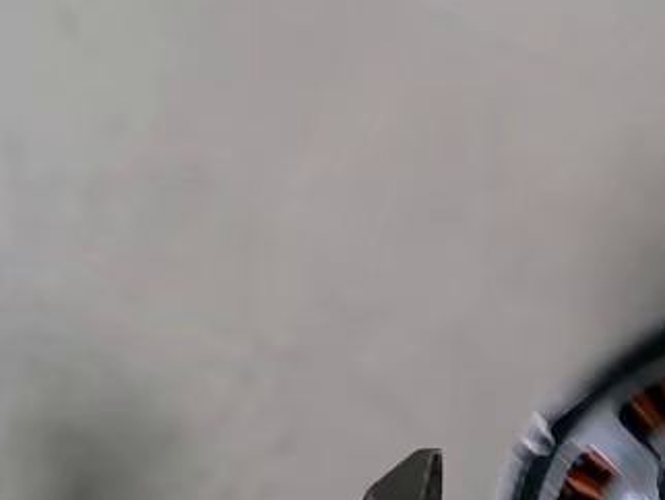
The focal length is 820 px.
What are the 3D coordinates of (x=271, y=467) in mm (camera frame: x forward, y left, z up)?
(190, 14, -51)

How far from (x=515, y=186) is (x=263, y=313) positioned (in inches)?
2.68

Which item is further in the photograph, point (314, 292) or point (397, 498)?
point (314, 292)

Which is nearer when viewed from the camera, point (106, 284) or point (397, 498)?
point (397, 498)

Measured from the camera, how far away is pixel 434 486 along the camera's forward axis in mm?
95

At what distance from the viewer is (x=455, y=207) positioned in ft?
0.548

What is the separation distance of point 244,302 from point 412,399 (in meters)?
0.051

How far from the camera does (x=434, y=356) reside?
16.5cm

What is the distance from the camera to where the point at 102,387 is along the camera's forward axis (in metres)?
0.228

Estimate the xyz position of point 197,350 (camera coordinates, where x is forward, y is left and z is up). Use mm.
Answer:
(207, 33, -25)

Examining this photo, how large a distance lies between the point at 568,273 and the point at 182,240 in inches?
4.02

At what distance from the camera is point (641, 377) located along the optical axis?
0.116 metres

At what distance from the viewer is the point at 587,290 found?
0.145m

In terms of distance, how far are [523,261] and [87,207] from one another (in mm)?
129

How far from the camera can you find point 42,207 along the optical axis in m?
0.244

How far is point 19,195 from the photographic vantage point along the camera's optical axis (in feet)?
0.821

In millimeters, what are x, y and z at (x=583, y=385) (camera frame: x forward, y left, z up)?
(122, -39, -21)

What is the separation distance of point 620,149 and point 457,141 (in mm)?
34

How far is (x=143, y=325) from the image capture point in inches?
8.63

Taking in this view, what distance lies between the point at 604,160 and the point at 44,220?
0.162 meters
